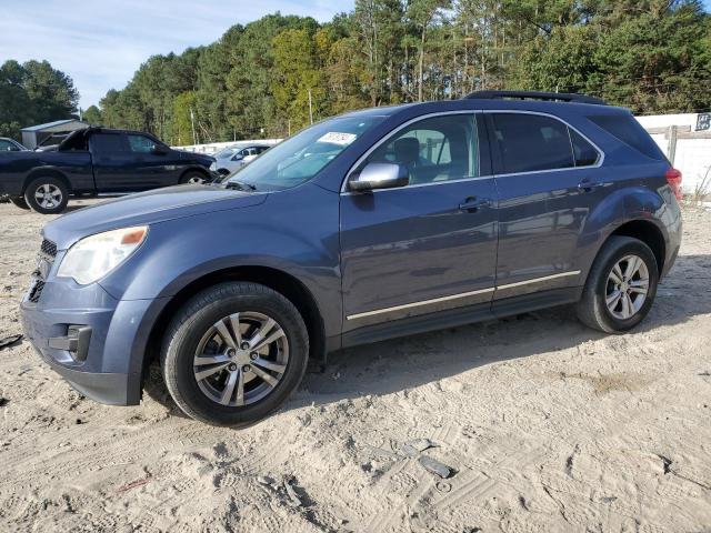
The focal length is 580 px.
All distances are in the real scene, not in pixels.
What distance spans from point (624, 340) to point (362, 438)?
2.52m

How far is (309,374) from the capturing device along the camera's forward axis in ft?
12.8

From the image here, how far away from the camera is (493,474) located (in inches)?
109

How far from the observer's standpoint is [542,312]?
5.26 meters

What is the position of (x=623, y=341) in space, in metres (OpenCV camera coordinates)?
(2.08, 0.58, 4.48)

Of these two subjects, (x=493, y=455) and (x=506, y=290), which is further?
(x=506, y=290)

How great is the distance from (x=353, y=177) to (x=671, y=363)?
8.58 feet

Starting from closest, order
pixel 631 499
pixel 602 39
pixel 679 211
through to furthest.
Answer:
1. pixel 631 499
2. pixel 679 211
3. pixel 602 39

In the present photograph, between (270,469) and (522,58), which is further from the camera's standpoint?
(522,58)

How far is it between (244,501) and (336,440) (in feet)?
2.09

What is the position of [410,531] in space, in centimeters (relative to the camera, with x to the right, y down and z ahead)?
(23, 109, 238)

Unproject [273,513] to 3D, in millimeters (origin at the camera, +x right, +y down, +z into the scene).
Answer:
(-350, 1060, 2480)

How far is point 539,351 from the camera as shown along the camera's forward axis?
4.30 metres

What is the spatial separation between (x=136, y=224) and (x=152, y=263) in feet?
0.82

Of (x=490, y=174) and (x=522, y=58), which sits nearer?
(x=490, y=174)

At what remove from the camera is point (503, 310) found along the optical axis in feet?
13.3

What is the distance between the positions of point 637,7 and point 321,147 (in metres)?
51.5

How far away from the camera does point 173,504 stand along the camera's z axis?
2551 mm

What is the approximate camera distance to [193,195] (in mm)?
3510

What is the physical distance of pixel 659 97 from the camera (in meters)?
40.9

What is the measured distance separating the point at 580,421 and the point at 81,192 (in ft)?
38.8

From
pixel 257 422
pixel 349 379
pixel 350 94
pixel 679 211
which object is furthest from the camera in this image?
pixel 350 94

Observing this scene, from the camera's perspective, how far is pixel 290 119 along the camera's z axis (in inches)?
3044
